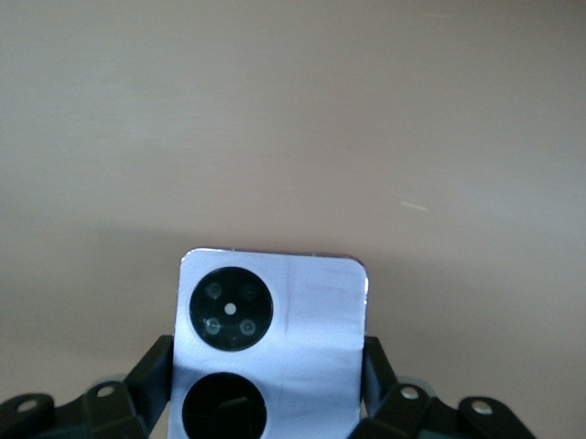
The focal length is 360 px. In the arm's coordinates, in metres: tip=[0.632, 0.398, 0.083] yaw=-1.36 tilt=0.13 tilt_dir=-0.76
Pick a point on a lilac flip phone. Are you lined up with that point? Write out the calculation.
Lilac flip phone: pixel (270, 344)
Spot straight below the gripper: (271, 349)
Offset right in the image ≈ -0.001 m
Offset up in the image ≈ 0.010 m
Image right, in the arm's axes = (cos(yaw), sin(yaw)) = (cos(-1.36), sin(-1.36)) = (0.209, -0.978)
Image up, in the arm's axes = (-sin(yaw), cos(yaw)) = (0.978, 0.209)
Move = offset right · image right + offset up · image up = -0.001 · (0.209, -0.978) + 0.010 · (0.978, 0.209) = (0.010, 0.003) m
New position = tip + move = (0.632, 0.398) + (0.010, 0.003) = (0.642, 0.401) m
Length of the move = √(0.010² + 0.003²) = 0.010 m
Lined up (within 0.02 m)? 0.010 < 0.02, so yes
